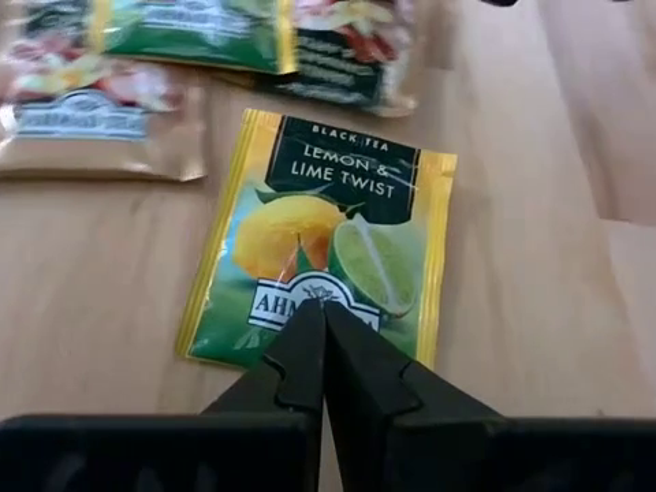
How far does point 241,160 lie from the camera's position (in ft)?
0.468

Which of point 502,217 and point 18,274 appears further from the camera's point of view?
point 502,217

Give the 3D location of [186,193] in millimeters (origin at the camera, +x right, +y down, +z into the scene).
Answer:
(-48, -18, 148)

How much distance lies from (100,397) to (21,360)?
0.086 ft

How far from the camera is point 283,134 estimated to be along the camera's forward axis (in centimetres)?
14.7

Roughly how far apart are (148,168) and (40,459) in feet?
0.403

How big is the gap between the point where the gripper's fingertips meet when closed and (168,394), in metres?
0.051

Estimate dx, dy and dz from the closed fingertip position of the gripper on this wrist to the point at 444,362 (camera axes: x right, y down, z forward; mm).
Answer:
(36, 16, 31)

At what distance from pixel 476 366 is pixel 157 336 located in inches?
3.88

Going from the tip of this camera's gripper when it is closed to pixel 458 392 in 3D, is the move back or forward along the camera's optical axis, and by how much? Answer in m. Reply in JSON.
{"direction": "back", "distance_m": 0.043}

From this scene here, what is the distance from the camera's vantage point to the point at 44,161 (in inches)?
5.31

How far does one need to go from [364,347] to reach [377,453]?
20mm

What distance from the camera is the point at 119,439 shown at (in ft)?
0.107

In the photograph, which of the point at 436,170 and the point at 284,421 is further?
the point at 436,170

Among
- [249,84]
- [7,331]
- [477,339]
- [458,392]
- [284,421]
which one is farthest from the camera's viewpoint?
[249,84]

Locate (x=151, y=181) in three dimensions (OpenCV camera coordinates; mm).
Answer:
(-61, -22, 146)

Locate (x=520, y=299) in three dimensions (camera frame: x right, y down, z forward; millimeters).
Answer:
(65, 18, 156)

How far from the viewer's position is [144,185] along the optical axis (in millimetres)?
146

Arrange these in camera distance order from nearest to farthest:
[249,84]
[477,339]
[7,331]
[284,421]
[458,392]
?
[284,421] → [458,392] → [7,331] → [477,339] → [249,84]

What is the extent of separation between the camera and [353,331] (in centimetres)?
8.8

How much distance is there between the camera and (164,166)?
14.4 cm

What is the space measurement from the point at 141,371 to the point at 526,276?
0.428ft

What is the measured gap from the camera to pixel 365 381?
69mm

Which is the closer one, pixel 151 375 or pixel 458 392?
pixel 458 392

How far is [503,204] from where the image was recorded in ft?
0.559

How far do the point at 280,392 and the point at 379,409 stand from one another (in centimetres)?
1.4

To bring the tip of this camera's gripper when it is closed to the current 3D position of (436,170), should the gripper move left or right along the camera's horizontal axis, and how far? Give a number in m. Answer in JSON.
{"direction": "right", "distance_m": 0.037}
